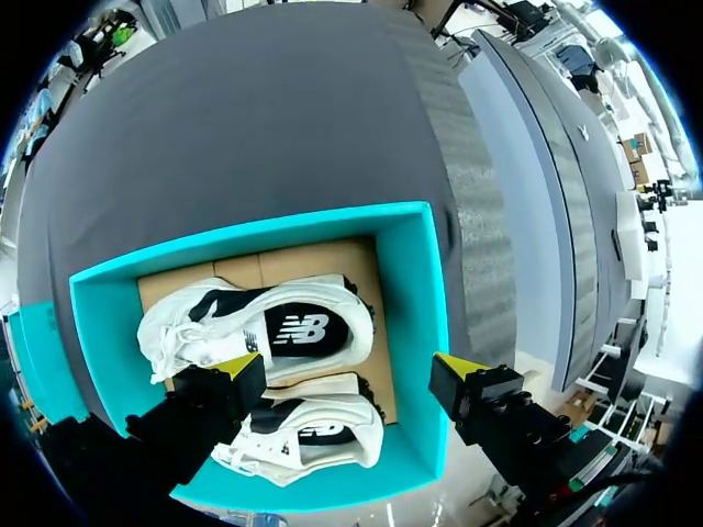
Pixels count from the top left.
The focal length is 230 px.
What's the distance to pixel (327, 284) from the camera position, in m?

0.21 meters

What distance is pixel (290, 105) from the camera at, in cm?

27 centimeters

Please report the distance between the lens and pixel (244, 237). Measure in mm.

151 millimeters

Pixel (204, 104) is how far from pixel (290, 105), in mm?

151 millimeters

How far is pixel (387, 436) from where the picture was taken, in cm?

27 centimeters

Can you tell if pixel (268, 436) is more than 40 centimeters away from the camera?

No

